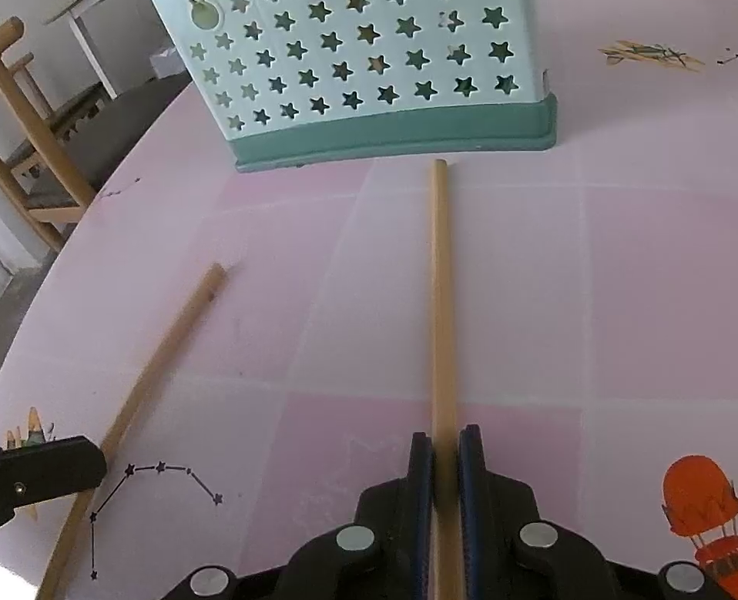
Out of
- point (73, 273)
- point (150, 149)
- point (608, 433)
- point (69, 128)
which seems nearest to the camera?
point (608, 433)

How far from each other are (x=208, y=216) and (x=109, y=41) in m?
1.931

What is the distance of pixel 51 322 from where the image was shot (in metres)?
0.258

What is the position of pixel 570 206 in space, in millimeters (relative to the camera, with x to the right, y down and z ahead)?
(79, -39, 175)

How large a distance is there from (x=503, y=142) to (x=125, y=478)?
219 millimetres

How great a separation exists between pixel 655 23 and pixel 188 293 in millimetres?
376

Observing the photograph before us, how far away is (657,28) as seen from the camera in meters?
0.269

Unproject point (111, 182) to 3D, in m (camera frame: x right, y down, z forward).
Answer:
(-0.230, -0.105, 0.366)

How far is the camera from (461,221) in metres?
0.188

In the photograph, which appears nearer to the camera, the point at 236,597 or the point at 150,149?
the point at 236,597

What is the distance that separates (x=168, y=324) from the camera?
0.208 m

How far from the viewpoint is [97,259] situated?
0.924ft

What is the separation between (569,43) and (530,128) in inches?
5.57

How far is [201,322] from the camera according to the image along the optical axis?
0.201 metres

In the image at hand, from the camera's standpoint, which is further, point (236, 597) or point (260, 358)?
point (260, 358)

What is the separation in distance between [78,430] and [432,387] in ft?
0.547

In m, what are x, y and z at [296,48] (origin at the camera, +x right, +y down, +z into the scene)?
(-0.038, -0.119, 0.203)

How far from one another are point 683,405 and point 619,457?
2.6 cm

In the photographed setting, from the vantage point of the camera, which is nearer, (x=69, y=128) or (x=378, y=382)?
(x=378, y=382)

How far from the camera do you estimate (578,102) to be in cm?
22.3

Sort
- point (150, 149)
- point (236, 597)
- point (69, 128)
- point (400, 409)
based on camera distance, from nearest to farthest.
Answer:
1. point (236, 597)
2. point (400, 409)
3. point (150, 149)
4. point (69, 128)

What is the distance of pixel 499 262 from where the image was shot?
168 mm

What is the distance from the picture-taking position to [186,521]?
14.1 centimetres
